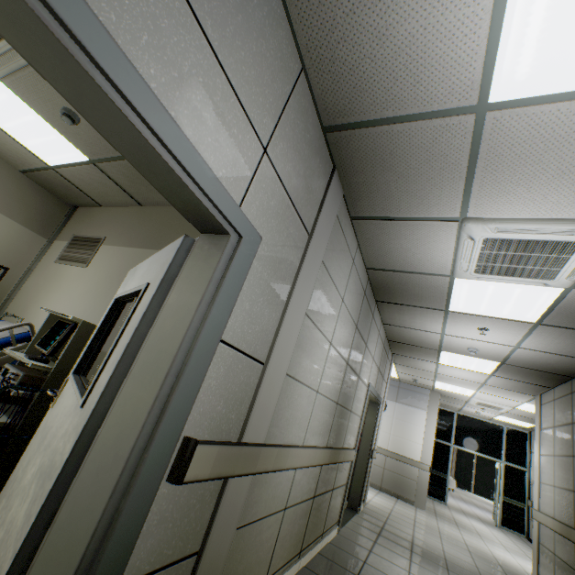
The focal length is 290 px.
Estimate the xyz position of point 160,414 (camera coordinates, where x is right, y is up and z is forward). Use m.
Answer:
(-0.51, -0.51, 1.17)

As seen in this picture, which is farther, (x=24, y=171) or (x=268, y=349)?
(x=24, y=171)

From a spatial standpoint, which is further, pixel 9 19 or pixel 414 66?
pixel 414 66

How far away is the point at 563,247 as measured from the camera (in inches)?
92.9

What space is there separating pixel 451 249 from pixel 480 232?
42 cm

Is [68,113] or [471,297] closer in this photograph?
[68,113]

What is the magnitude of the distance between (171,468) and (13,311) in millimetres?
4598

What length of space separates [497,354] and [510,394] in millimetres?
3021

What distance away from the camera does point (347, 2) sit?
1.47 metres

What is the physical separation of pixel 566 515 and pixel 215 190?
685 centimetres

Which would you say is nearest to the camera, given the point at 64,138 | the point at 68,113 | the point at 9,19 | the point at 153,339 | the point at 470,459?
the point at 9,19

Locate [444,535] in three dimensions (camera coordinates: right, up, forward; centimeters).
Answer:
(336, -531, 627)

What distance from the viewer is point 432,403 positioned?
929 cm

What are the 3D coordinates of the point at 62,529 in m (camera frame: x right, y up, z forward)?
(-0.80, -0.86, 1.04)

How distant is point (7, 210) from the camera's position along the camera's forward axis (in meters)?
4.46

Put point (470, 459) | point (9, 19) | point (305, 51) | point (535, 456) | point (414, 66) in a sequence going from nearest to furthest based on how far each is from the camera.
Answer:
point (9, 19)
point (414, 66)
point (305, 51)
point (535, 456)
point (470, 459)

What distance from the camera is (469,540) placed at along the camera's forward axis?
6559 millimetres

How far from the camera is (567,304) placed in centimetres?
312

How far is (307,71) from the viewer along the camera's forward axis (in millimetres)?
1832

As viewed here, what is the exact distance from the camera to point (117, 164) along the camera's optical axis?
11.3ft

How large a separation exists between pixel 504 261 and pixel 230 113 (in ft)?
8.98

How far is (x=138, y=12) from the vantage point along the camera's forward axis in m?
0.92

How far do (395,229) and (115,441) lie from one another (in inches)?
108
